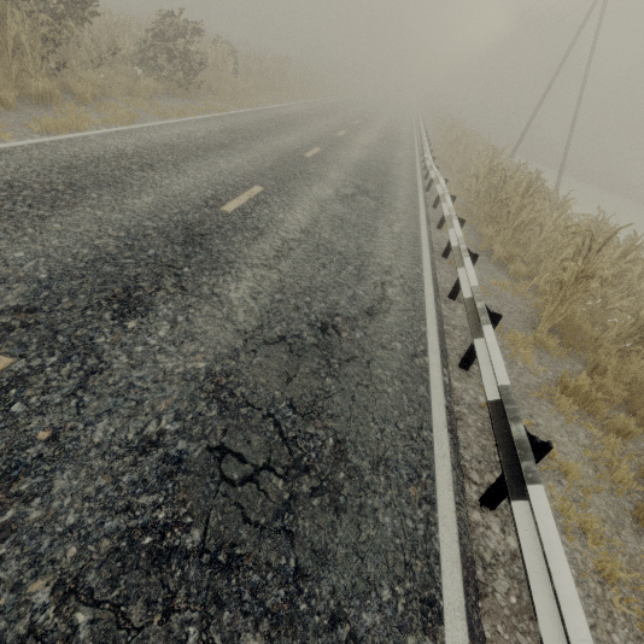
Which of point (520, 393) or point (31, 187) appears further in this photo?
point (31, 187)

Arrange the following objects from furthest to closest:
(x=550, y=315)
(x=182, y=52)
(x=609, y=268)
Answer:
(x=182, y=52), (x=609, y=268), (x=550, y=315)

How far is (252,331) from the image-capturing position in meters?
4.11

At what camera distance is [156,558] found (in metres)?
2.23

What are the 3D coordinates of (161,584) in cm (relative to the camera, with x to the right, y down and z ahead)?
(-87, 143, 214)

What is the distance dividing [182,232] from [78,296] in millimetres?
1945

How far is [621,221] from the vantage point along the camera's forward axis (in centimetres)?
2780

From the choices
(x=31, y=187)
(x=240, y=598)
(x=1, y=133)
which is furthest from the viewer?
(x=1, y=133)

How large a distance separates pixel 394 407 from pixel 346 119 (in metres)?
21.2

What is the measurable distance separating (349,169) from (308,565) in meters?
11.0

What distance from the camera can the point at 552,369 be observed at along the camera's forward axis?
5738 mm

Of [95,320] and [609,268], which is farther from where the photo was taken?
[609,268]

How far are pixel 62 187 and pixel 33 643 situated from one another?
5.56 m

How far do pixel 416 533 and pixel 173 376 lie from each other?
7.55ft

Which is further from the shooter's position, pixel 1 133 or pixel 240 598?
pixel 1 133

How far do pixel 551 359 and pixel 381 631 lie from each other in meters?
5.13

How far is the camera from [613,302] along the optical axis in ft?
25.3

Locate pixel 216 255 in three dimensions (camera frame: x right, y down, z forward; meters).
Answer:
(-1.38, -0.89, 5.17)

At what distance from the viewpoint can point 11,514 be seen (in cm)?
221

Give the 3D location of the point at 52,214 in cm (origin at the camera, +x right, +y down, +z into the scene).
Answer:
(-330, -133, 491)

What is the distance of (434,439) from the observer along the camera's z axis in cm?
368

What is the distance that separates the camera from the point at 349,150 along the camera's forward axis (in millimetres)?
14130

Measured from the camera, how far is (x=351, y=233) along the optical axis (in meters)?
7.35
